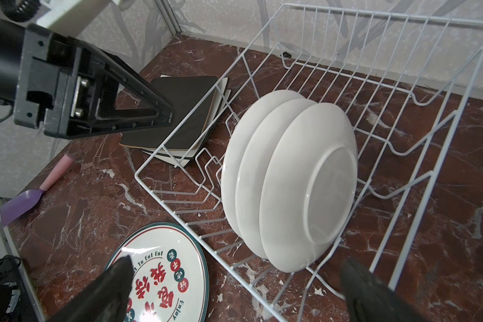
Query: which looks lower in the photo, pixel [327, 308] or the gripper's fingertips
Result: Pixel [327, 308].
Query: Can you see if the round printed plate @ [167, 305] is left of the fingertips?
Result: Yep.
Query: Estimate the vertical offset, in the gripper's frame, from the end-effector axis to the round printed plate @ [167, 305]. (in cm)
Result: down by 27
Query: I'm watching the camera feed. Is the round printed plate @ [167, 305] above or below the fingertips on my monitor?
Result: Below.
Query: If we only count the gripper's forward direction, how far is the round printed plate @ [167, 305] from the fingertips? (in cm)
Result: 13
